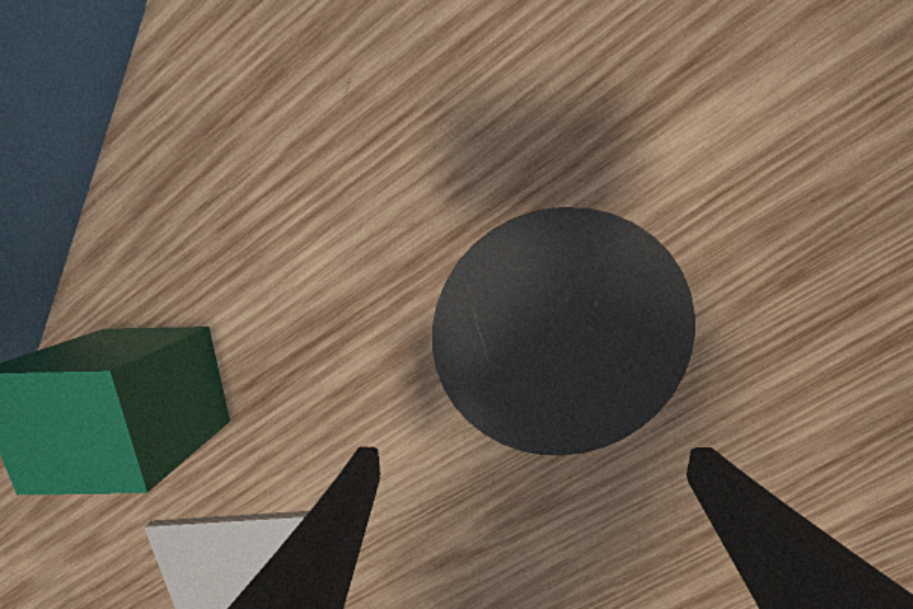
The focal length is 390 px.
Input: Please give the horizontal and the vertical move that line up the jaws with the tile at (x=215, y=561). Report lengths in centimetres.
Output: left 12.7 centimeters, down 8.4 centimeters
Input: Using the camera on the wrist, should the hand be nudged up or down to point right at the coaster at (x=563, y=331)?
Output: up
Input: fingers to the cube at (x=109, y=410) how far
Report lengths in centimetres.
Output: 11.7 centimeters
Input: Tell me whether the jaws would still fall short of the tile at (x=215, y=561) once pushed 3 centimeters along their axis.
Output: yes
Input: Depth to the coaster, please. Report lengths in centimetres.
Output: 13.8 centimeters
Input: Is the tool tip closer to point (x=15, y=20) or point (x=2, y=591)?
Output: point (x=15, y=20)
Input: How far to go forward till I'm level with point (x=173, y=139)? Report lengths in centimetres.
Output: 5.1 centimeters
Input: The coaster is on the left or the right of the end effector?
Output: right
